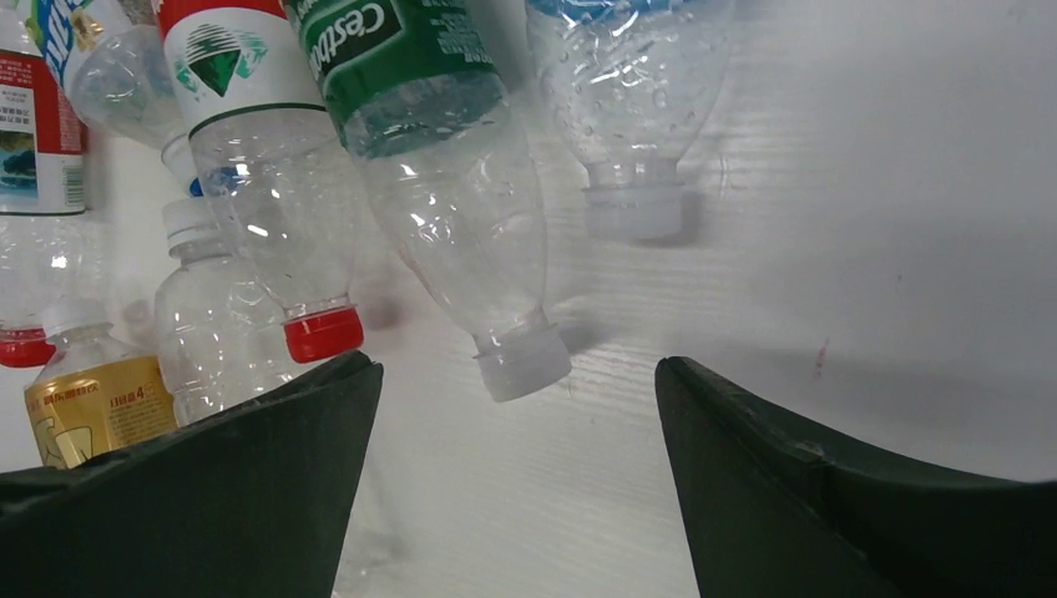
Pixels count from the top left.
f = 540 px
(1) If something is placed just left of the white cap at column 522, row 366 in the picture, is it on the side of the white cap at column 522, row 366 that faces the red cap at column 324, row 335?
Solution: yes
(2) With fake shallow focus locked on the nearest part of the scene, which of the red cap at column 324, row 335 or the bottle at column 628, row 56 would look softer?
Solution: the red cap
(3) Should the photographer's focus distance for the bottle at column 628, row 56 be set nearer or farther compared with that for the red cap at column 324, row 335?
Solution: nearer
(4) Moving the red cap at column 324, row 335 away from the photo's centre by pushing: which side is the pusher on, right or left?
Solution: right
(5) If the robot must leave behind whichever item appears nearer the bottom of the photo, which of the bottle at column 628, row 56 or the red cap at column 324, row 335 does it take?
Solution: the bottle
